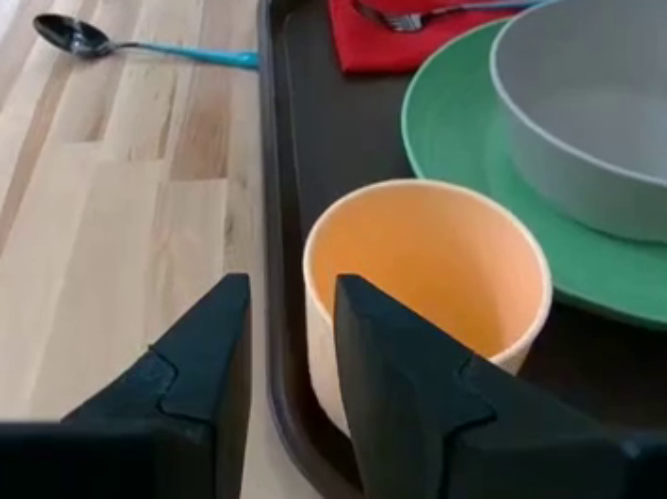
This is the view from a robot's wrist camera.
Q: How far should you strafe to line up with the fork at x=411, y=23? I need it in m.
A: Right 0.120 m
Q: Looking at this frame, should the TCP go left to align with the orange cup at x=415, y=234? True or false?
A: False
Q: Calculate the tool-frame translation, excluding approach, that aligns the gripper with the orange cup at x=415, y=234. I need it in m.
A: Right 0.062 m / down 0.047 m
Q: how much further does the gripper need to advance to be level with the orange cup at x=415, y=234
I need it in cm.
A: 14.4 cm
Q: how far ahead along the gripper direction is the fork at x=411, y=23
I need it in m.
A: 0.406 m
